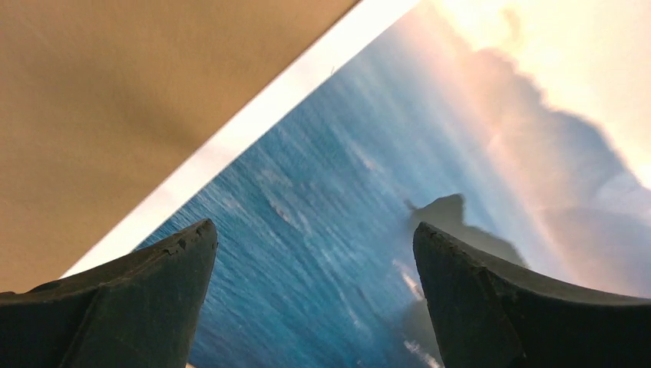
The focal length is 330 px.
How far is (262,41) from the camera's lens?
15.6cm

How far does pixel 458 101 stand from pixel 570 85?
0.082m

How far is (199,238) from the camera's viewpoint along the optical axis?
12.8 centimetres

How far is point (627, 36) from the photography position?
0.670 feet

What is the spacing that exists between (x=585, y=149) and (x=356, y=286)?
20.5cm

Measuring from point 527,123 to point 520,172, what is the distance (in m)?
0.040

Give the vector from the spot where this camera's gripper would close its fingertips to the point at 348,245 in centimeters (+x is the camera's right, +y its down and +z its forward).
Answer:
(2.4, 2.5, 9.3)

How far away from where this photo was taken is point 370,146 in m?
0.201

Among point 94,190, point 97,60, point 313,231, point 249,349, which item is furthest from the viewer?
point 249,349

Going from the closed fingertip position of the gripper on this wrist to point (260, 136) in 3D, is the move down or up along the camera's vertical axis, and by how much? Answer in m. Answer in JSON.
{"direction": "up", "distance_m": 0.046}

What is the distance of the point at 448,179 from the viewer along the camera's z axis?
9.05 inches

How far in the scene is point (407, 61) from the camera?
179 millimetres

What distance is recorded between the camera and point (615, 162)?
267 millimetres

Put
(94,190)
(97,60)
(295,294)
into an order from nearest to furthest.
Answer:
(97,60)
(94,190)
(295,294)

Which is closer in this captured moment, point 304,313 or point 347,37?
point 347,37

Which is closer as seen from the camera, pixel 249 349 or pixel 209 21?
pixel 209 21

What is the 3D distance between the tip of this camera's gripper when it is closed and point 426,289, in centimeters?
5.3

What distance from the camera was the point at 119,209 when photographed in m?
0.183

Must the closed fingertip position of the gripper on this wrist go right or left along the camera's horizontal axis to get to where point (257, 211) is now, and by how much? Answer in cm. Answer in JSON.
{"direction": "left", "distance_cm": 3.6}

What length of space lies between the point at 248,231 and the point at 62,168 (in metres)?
0.103

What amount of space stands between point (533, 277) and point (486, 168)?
6.47 inches

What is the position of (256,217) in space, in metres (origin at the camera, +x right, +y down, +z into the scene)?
(-0.039, 0.019, 0.209)

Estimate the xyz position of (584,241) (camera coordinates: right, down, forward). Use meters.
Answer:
(0.257, 0.052, 0.318)

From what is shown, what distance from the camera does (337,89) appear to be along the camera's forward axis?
17.7 centimetres

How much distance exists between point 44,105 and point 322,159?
0.137 meters

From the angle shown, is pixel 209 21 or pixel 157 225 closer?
pixel 209 21

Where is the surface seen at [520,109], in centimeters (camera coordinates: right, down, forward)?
(13.1, -5.1, 21.4)
